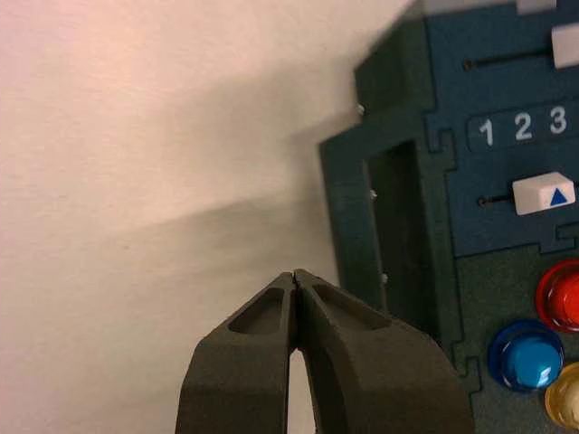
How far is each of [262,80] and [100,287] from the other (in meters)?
0.152

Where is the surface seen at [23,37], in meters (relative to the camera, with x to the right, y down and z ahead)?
(-0.147, -0.100, 0.207)

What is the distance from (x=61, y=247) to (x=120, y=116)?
8.4 centimetres

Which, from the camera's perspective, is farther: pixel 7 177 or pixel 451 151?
pixel 7 177

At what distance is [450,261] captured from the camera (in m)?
0.175

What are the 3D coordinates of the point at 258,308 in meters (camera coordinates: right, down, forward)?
(-0.008, 0.023, 0.098)

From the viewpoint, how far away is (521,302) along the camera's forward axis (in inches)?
7.08

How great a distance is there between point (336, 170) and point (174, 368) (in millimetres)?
156

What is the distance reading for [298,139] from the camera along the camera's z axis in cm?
22.3

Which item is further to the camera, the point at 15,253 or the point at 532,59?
the point at 15,253

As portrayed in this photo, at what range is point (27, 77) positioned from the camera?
21.0cm

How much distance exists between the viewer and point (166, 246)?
0.735 feet

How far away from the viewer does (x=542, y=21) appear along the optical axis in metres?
0.167

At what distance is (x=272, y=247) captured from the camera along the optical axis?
0.749ft

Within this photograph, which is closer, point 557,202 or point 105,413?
point 557,202

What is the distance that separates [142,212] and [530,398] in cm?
21.7

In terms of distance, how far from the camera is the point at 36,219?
21.8cm

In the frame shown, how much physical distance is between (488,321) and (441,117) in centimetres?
9.3

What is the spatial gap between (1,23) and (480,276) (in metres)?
0.279

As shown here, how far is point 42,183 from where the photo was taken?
0.216 meters

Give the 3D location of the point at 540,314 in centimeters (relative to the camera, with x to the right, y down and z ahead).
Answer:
(11.2, 4.4, 18.0)
